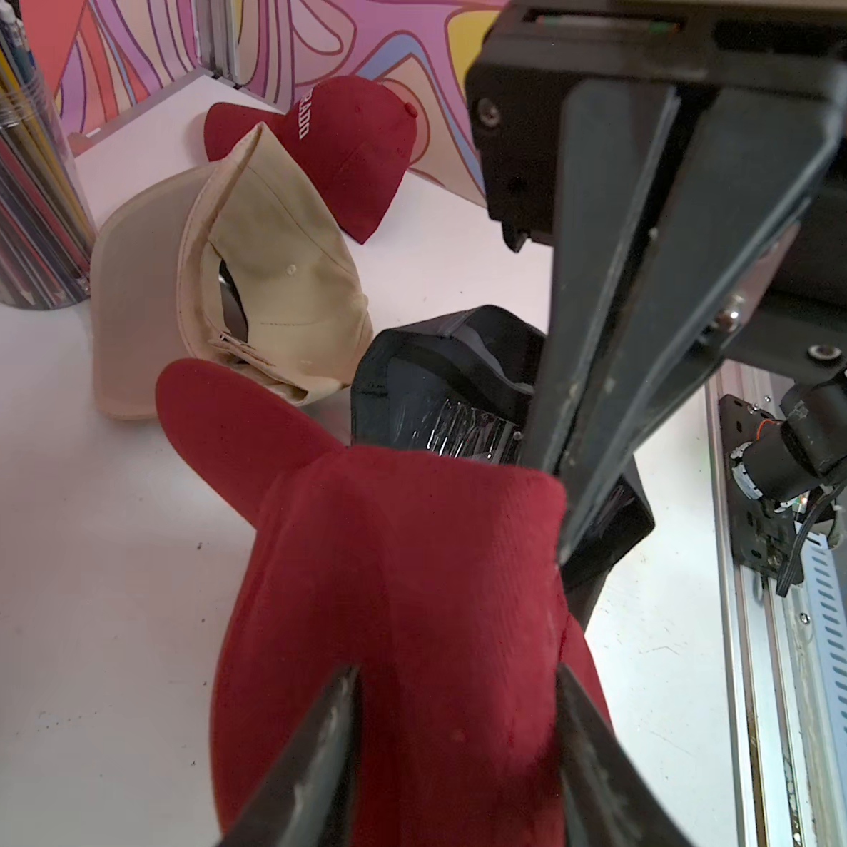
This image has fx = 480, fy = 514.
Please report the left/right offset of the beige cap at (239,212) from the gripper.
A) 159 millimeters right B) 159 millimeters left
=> B)
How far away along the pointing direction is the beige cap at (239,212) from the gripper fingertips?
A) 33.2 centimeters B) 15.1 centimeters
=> A)
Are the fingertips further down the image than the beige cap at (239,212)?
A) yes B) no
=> A)
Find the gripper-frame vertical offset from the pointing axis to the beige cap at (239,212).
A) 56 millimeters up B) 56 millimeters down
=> A)
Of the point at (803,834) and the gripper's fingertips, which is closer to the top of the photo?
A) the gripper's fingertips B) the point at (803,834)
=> A)
